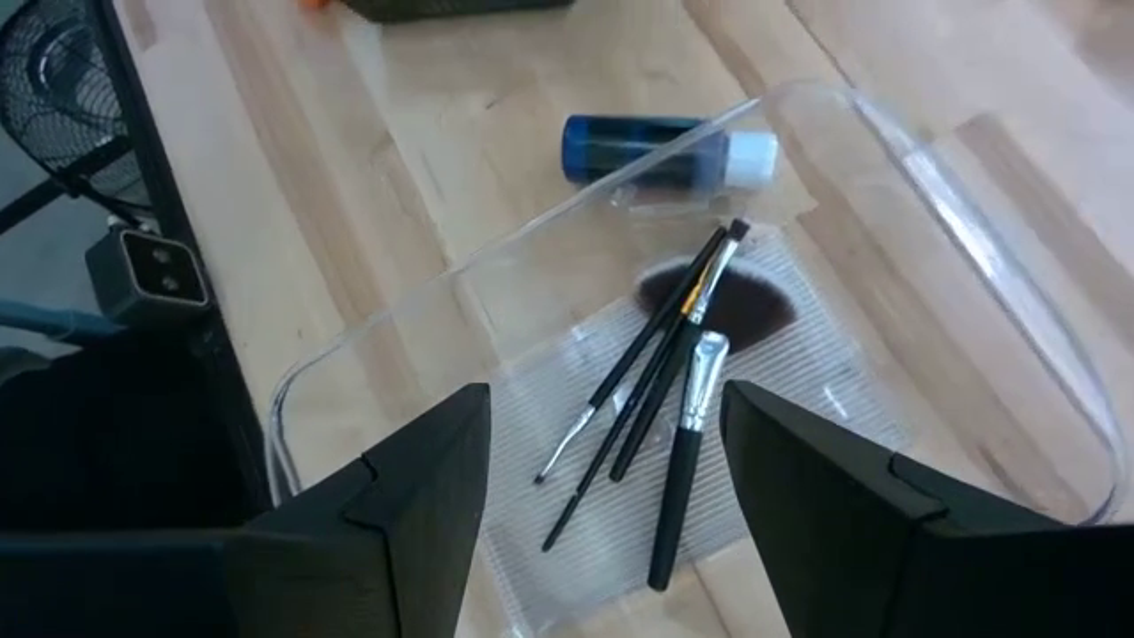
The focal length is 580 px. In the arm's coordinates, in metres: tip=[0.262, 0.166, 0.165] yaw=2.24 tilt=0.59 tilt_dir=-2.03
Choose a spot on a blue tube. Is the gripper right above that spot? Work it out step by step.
Blue tube: at (612, 142)
Spot straight below the gripper: (687, 416)
Error right in the picture ≈ -0.029 m
Error up in the picture ≈ 0.128 m
Picture right, in the arm's axes = (cos(yaw), sin(yaw)) = (cos(2.24), sin(2.24)) = (-0.620, 0.784)
Picture up, in the arm's axes = (-sin(yaw), cos(yaw)) = (-0.784, -0.620)
Move = error right × picture right + error up × picture up = -0.029 × (-0.620, 0.784) + 0.128 × (-0.784, -0.620) = (-0.082, -0.102) m
Target = tip + move = (0.262, 0.166) + (-0.082, -0.102) = (0.180, 0.064) m
Length of the move = √((-0.082)² + (-0.102)²) = 0.131 m
Lined up (within 0.02 m)? 0.131 ≥ 0.02, so no
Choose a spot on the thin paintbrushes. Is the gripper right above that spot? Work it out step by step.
Thin paintbrushes: at (644, 383)
Spot straight below the gripper: (687, 416)
Error right in the picture ≈ -0.020 m
Error up in the picture ≈ 0.016 m
Picture right, in the arm's axes = (cos(yaw), sin(yaw)) = (cos(2.24), sin(2.24)) = (-0.620, 0.784)
Picture up, in the arm's axes = (-sin(yaw), cos(yaw)) = (-0.784, -0.620)
Move = error right × picture right + error up × picture up = -0.020 × (-0.620, 0.784) + 0.016 × (-0.784, -0.620) = (0.000, -0.026) m
Target = tip + move = (0.262, 0.166) + (0.000, -0.026) = (0.262, 0.140) m
Length of the move = √(0.000² + (-0.026)²) = 0.026 m
Lined up (within 0.02 m)? 0.026 ≥ 0.02, so no
